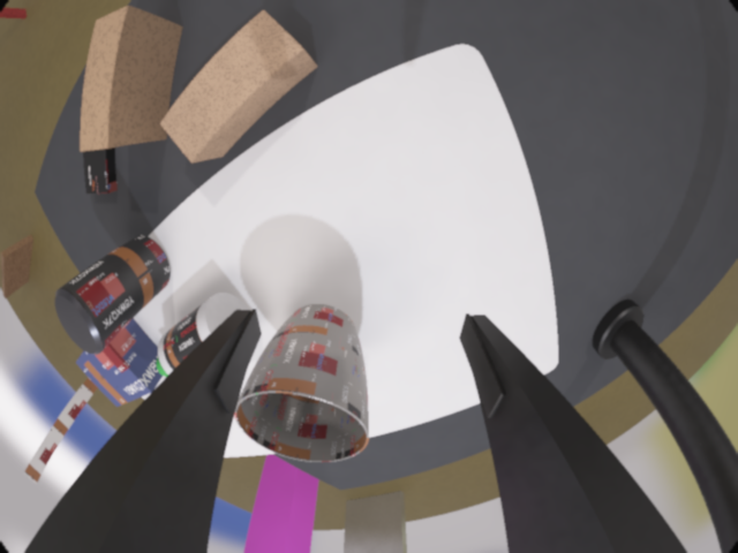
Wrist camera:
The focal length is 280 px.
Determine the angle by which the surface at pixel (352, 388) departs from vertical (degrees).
~2°

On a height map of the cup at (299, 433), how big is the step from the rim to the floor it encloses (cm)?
~11 centimetres

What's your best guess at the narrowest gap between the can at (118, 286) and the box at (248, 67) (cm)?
~12 centimetres

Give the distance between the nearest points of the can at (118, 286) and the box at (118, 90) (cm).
~10 centimetres

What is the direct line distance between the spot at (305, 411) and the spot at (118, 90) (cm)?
~31 centimetres

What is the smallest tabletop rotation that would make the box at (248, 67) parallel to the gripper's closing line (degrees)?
~40°

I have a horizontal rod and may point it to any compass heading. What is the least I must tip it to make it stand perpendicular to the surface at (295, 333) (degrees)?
~6°

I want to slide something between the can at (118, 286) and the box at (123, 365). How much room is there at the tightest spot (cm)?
~7 centimetres

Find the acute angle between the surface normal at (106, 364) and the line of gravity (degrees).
~0°

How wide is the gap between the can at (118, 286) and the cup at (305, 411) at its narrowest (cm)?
~13 centimetres

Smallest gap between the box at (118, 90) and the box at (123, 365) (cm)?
~22 centimetres

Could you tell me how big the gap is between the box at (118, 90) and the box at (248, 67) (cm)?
~3 centimetres

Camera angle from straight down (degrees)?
~27°

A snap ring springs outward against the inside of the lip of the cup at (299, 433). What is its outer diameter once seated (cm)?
~10 centimetres

